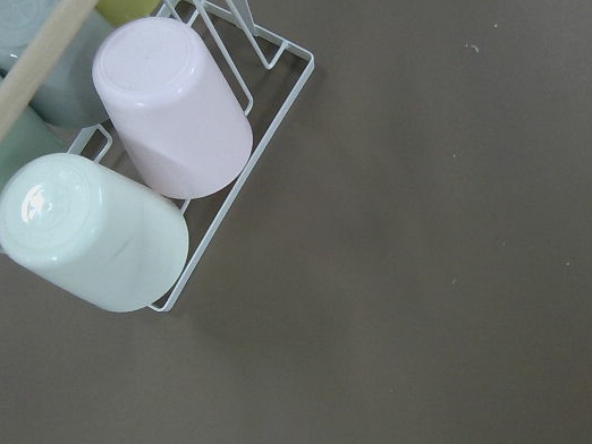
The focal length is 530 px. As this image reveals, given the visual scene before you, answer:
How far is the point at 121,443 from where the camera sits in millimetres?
369

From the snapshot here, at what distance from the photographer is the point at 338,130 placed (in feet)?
1.317

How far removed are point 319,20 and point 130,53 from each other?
205mm

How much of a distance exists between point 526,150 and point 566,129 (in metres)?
0.034

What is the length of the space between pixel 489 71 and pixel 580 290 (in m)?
0.176

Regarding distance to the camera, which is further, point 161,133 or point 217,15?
point 217,15

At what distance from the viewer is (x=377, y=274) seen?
378 mm

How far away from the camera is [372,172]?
39.3 cm

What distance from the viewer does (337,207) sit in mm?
390

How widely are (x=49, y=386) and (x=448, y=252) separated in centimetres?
30.2

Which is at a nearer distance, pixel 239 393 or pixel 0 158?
pixel 0 158

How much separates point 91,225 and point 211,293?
6.11 inches

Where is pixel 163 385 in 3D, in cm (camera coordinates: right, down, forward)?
(-9.3, 11.6, 37.4)

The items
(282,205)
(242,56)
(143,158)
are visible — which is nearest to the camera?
(143,158)

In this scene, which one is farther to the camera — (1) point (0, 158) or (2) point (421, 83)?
(2) point (421, 83)

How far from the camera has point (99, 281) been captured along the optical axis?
0.866 feet

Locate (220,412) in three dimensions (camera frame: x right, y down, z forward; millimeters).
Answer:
(-52, 133, 367)

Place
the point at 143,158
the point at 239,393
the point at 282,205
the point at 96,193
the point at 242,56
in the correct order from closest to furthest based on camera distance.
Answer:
1. the point at 96,193
2. the point at 143,158
3. the point at 239,393
4. the point at 282,205
5. the point at 242,56

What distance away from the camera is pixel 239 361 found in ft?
1.224

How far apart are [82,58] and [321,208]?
0.607ft

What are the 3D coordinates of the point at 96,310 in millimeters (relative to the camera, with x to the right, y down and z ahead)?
(-145, 65, 389)

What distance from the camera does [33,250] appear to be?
23.8 cm

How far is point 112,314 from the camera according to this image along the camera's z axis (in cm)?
38.8
